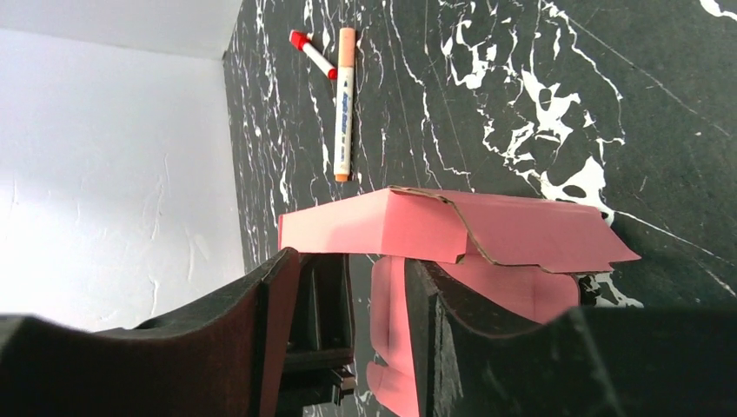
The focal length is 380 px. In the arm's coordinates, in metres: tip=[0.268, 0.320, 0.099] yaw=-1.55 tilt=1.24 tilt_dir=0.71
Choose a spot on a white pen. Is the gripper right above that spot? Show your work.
White pen: pixel (346, 52)
Where the gripper would land: (355, 256)
Gap right in the image ~ -0.142 m
Gap up in the image ~ 0.136 m
Image right, in the arm's axes = (cos(yaw), sin(yaw)) = (cos(-1.55), sin(-1.55)) = (0.021, -1.000)
Image up, in the arm's axes = (-sin(yaw), cos(yaw)) = (1.000, 0.021)
Move = gap right * image right + gap up * image up = -0.142 * (0.021, -1.000) + 0.136 * (1.000, 0.021) = (0.133, 0.145) m
New position = tip + move = (0.268, 0.320) + (0.133, 0.145) = (0.401, 0.465) m
Length of the move = sqrt(0.133**2 + 0.145**2) = 0.197 m
Lined up (within 0.02 m)? 0.197 >= 0.02, so no
